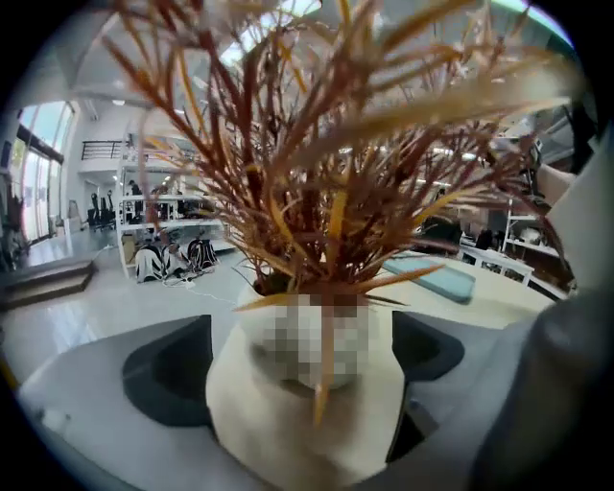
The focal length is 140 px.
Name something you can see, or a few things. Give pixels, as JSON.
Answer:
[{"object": "cream pot", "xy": [299, 360]}]

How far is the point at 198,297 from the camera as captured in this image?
1.179 metres

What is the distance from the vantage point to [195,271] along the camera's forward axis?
1.639 metres

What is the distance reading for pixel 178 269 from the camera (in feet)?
4.942

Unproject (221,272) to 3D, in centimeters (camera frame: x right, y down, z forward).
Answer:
(-113.6, 38.2, 175.4)

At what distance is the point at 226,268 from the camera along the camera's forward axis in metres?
1.901

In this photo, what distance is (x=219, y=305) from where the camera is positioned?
3.769 feet

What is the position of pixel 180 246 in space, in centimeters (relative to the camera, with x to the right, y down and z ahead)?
(-162.1, 3.5, 153.1)

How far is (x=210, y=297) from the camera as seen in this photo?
1229mm

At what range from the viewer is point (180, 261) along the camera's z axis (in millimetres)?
1532

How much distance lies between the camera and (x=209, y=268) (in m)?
1.829
